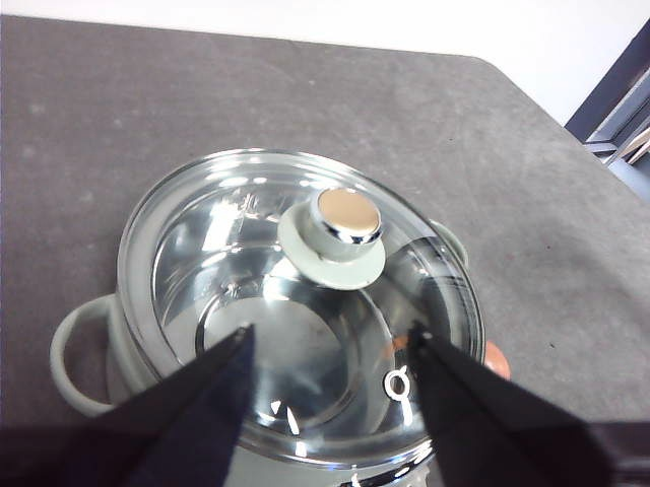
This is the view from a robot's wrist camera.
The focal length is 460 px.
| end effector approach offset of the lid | 8.2 inches |
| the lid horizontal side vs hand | left |
